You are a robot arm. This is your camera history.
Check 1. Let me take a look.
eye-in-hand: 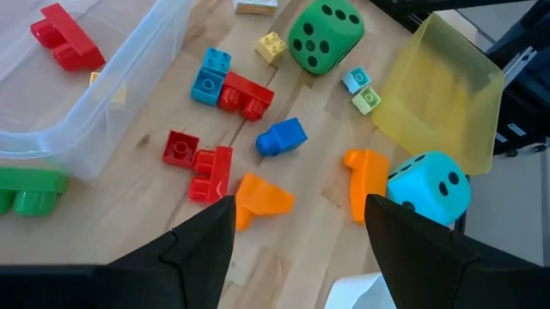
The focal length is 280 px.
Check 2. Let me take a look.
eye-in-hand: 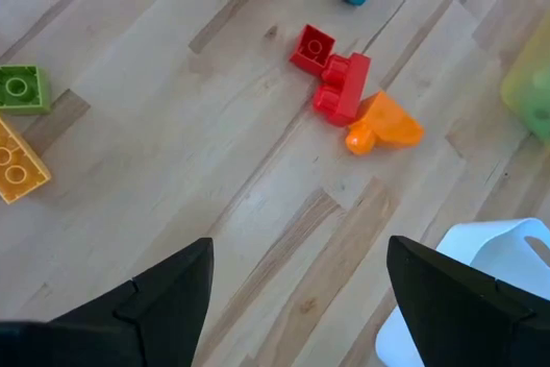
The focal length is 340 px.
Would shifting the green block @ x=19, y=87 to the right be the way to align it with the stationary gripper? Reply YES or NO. YES
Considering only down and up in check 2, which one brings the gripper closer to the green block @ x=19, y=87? up
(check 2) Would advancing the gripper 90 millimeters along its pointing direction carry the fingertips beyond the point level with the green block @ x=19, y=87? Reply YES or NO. NO
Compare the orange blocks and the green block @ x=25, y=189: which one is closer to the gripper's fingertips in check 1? orange blocks
